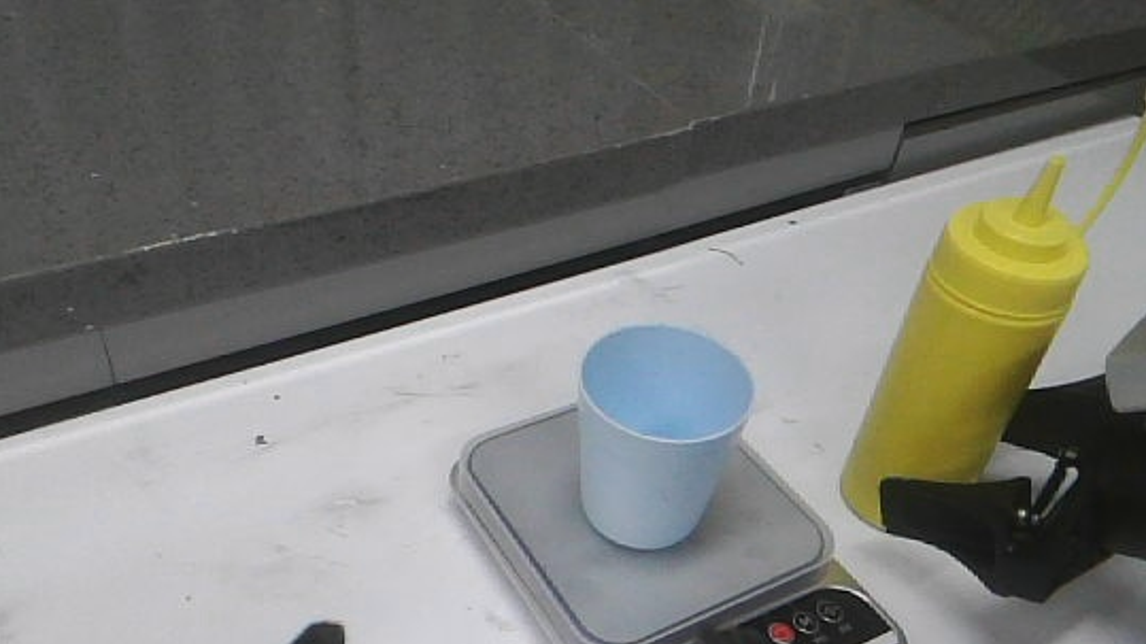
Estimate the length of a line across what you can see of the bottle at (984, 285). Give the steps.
Actual span ≈ 6.1 cm
Opposite edges: (931, 259), (1062, 324)
Apparent span = √((1062 - 931)² + (324 - 259)²) = 146 px
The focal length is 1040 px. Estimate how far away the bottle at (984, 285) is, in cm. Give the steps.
Distance = focal length · actual span / apparent span = 1040 · 6.1 / 146 = 43.5 cm
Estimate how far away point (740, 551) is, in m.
0.483
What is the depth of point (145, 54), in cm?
67.7
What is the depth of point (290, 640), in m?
0.476
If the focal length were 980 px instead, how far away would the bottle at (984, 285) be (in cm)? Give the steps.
Distance = focal length · actual span / apparent span = 980 · 6.1 / 146 = 40.9 cm
